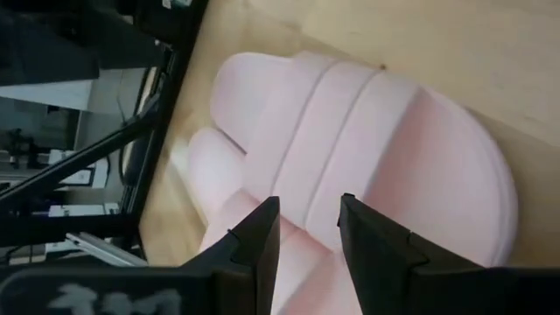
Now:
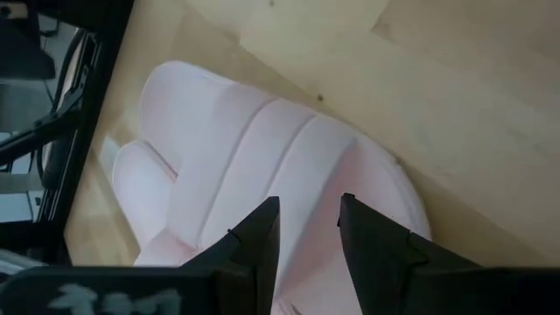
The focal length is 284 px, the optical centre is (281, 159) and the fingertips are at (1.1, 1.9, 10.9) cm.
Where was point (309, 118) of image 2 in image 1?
[372, 75]
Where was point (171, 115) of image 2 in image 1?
[240, 100]
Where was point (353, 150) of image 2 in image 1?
[420, 100]
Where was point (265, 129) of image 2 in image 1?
[328, 94]
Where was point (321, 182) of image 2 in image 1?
[386, 137]
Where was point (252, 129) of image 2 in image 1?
[316, 97]
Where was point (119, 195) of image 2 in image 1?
[191, 180]
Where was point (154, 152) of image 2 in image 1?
[225, 136]
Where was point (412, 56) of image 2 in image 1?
[479, 10]
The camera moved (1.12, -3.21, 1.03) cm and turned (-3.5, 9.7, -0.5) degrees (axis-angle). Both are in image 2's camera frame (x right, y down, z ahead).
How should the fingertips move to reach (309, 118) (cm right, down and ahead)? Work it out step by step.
Match in image 1: (372, 75)
Lens distortion: small
With the camera's turn undone = (372, 75) rotated by (3.5, -9.7, 0.5) degrees = (323, 60)
Parallax in y = 60 − 118 = -58 px
Pixels from centre = 60 − 159 = -99 px
Depth = (focal length × move down − pixels from centre × move ahead) / parallax = (284 × (-3.21) − (-99) × 1.03) / (-58) = (-911.64 − (-101.97)) / (-58) = -809.67 / (-58) = 14.0 cm
Right of the camera = (x − centre x) × depth / focal length = (309 − 281) × 14.0 / 284 = 1.4 cm
Down from the camera = (y − centre y) × depth / focal length = (118 − 159) × 14.0 / 284 = -2.0 cm
Offset = (right, down, depth) − fingertips = (1.4, -2.0, 14.0) − (1.1, 1.9, 10.9) = (0.3, -3.9, 3.1) cm
Between the fingers? no
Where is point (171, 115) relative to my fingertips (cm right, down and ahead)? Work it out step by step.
Match in image 1: (240, 100)
Lens distortion: small
With the camera's turn undone = (240, 100) rotated by (3.5, -9.7, 0.5) degrees = (189, 78)
Parallax in y = 78 − 115 = -37 px
Pixels from centre = 78 − 159 = -81 px
Depth = (focal length × move down − pixels from centre × move ahead) / parallax = (284 × (-3.21) − (-81) × 1.03) / (-37) = (-911.64 − (-83.43)) / (-37) = -828.21 / (-37) = 22.4 cm
Right of the camera = (x − centre x) × depth / focal length = (171 − 281) × 22.4 / 284 = -8.7 cm
Down from the camera = (y − centre y) × depth / focal length = (115 − 159) × 22.4 / 284 = -3.5 cm
Offset = (right, down, depth) − fingertips = (-8.7, -3.5, 22.4) − (1.1, 1.9, 10.9) = (-9.8, -5.4, 11.5) cm
Between the fingers? no
